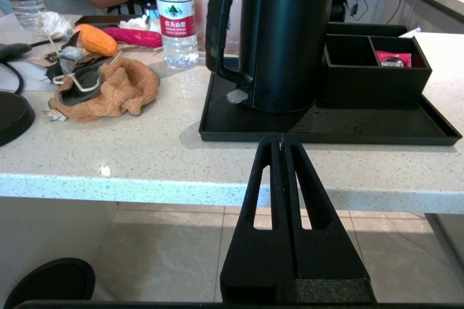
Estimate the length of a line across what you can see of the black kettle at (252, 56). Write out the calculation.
True size ~ 17.2 cm
Endpoints: (206, 56), (322, 56)
Size in pixels = 322 - 206 = 116 px
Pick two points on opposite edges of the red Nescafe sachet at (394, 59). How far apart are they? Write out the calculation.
True size ~ 5.9 cm
Endpoints: (378, 58), (411, 61)
Size in pixels = sqrt((411 - 378)**2 + (61 - 58)**2) = 33 px
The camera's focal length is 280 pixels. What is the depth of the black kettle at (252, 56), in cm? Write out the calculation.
Distance from the camera = focal length * true size / size in pixels = 280 * 17.2 / 116 = 41.5 cm
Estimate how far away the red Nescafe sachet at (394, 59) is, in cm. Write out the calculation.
Distance from the camera = focal length * true size / size in pixels = 280 * 5.9 / 33 = 50.1 cm
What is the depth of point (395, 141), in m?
0.401
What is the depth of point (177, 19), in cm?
49.7
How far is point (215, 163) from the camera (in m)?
0.363
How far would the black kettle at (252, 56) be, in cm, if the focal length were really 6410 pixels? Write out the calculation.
Distance from the camera = focal length * true size / size in pixels = 6410 * 17.2 / 116 = 950.4 cm
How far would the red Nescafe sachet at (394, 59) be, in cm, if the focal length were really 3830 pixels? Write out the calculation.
Distance from the camera = focal length * true size / size in pixels = 3830 * 5.9 / 33 = 684.8 cm
